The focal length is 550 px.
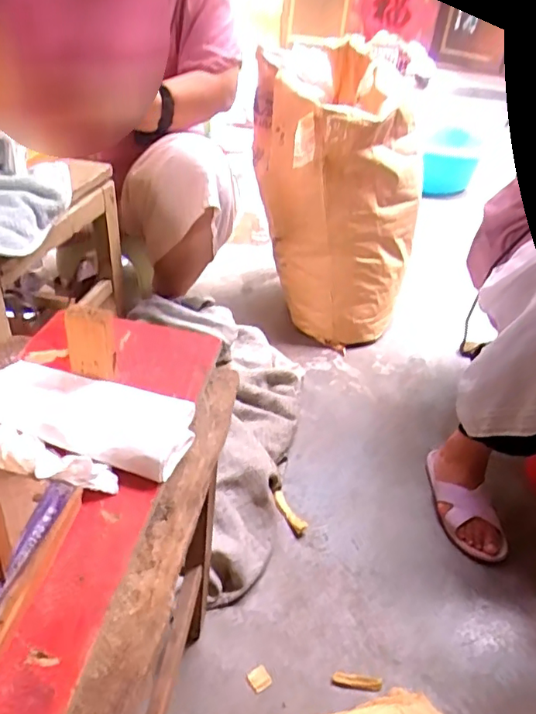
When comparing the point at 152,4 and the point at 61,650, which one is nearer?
the point at 61,650

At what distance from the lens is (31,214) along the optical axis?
0.703 meters

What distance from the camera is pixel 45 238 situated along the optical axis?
728 mm

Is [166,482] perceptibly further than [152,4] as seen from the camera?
No

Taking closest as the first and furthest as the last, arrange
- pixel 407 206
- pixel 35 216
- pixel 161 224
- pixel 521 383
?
pixel 35 216, pixel 521 383, pixel 161 224, pixel 407 206

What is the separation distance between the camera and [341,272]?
1.232 meters

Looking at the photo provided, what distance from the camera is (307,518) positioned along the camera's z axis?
90.8cm

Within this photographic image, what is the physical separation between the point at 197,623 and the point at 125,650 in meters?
0.450

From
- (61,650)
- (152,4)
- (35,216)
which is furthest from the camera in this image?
(152,4)

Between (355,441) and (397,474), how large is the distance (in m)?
0.105

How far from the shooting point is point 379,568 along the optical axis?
84.2 centimetres

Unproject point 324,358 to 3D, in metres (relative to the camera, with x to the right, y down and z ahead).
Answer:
(0.128, 0.004, 1.249)

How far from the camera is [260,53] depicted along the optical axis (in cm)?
115.6

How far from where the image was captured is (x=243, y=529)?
821 millimetres

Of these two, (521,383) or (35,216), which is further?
(521,383)

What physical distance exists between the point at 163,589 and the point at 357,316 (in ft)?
3.229

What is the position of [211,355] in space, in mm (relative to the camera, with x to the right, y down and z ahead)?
(-53, -1, 512)

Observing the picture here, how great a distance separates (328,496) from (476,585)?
263mm

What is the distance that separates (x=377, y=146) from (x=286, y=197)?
0.210 metres

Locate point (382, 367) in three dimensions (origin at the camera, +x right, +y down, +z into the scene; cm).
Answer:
(25.9, 2.4, 124.1)

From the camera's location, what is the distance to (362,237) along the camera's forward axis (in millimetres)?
1194

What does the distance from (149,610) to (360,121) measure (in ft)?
3.253

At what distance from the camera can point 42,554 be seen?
0.319 m
